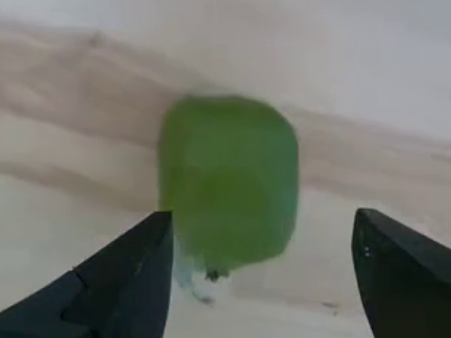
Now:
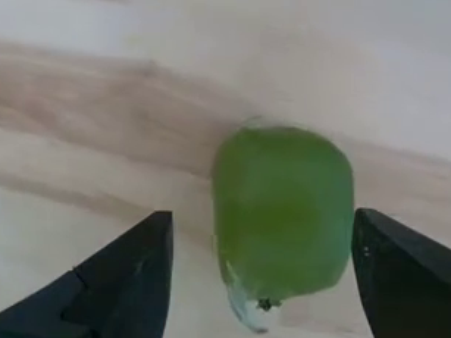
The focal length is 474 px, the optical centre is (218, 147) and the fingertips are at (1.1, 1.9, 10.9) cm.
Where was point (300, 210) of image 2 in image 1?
[248, 181]
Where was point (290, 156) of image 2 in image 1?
[238, 126]
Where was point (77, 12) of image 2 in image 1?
out of view
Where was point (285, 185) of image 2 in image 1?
[231, 154]
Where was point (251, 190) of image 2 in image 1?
[198, 160]
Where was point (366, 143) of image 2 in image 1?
[315, 113]
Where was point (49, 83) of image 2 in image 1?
out of view
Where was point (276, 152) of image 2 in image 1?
[224, 122]
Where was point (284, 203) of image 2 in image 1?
[229, 171]
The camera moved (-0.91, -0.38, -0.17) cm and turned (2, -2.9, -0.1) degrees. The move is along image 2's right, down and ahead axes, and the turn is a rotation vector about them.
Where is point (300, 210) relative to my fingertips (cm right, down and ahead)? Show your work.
In image 1: (248, 181)
Lens distortion: small
Corrected for the turn = (248, 181) rotated by (-2, 2.9, 0.1) degrees = (272, 198)
Shift in x = 272 − 300 = -28 px
Pixels from centre = 272 − 218 = 54 px
Depth = (focal length × move right − pixels from centre × move ahead) ÷ shift = (474 × (-0.91) − 54 × (-0.17)) ÷ (-28) = (-431.34 − (-9.18)) ÷ (-28) = -422.16 ÷ (-28) = 15.1 cm
Right of the camera = (x − centre x) × depth ÷ focal length = (300 − 218) × 15.1 ÷ 474 = 2.6 cm
Down from the camera = (y − centre y) × depth ÷ focal length = (210 − 147) × 15.1 ÷ 474 = 2.0 cm
From the fingertips = (right, down, depth) − fingertips = (2.6, 2.0, 15.1) − (1.1, 1.9, 10.9) = (1.5, 0.1, 4.2) cm
If I closed now, would that point be between the fingertips? no
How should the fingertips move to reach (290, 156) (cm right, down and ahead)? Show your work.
In image 1: (238, 126)
Lens distortion: small
Corrected for the turn = (238, 126) rotated by (-2, 2.9, 0.1) degrees = (262, 143)
Shift in x = 262 − 290 = -28 px
Pixels from centre = 262 − 218 = 44 px
Depth = (focal length × move right − pixels from centre × move ahead) ÷ shift = (474 × (-0.91) − 44 × (-0.17)) ÷ (-28) = (-431.34 − (-7.48)) ÷ (-28) = -423.86 ÷ (-28) = 15.1 cm
Right of the camera = (x − centre x) × depth ÷ focal length = (290 − 218) × 15.1 ÷ 474 = 2.3 cm
Down from the camera = (y − centre y) × depth ÷ focal length = (156 − 147) × 15.1 ÷ 474 = 0.3 cm
From the fingertips = (right, down, depth) − fingertips = (2.3, 0.3, 15.1) − (1.1, 1.9, 10.9) = (1.2, -1.6, 4.2) cm
If I closed now, would that point be between the fingertips? no
